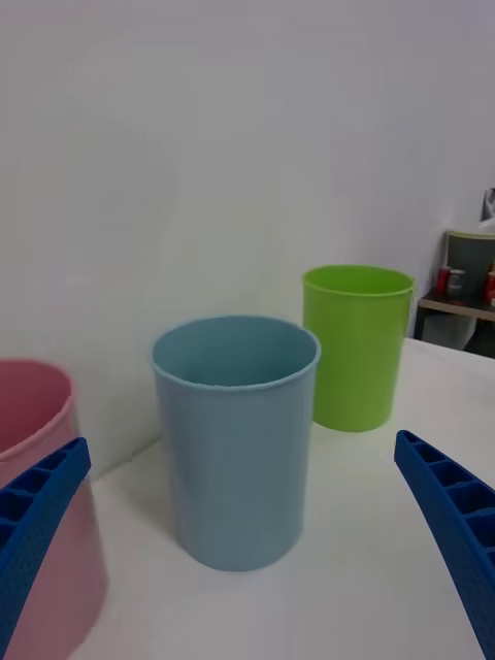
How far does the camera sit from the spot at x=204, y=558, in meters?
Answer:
Somewhere near 0.421 meters.
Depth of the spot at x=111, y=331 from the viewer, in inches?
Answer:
Roughly 20.1 inches.
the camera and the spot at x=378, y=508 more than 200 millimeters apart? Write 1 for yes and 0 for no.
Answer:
1
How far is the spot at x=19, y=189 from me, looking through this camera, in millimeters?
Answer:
390 millimeters, roughly.
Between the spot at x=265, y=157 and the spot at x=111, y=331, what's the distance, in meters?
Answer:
Somewhere around 0.369 meters.
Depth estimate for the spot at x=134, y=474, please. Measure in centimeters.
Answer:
Maybe 55.1 centimeters.
